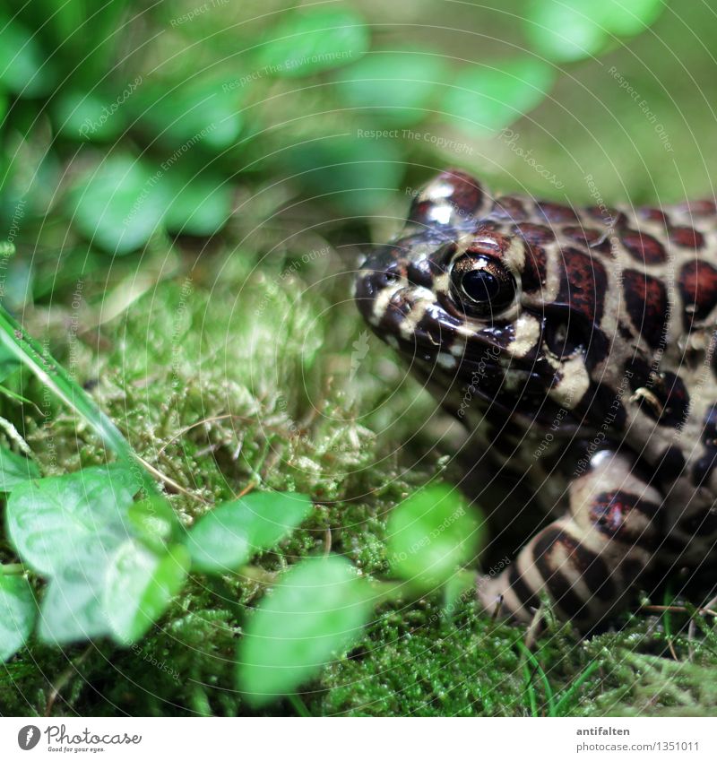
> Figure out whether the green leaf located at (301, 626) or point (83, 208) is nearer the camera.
The green leaf located at (301, 626).
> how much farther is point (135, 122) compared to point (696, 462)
Roughly 2.7 centimetres.
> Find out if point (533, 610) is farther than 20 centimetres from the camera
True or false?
False.
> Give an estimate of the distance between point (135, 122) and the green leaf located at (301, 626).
Roughly 8.4 centimetres.
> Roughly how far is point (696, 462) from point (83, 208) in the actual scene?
Roughly 9.3 centimetres.
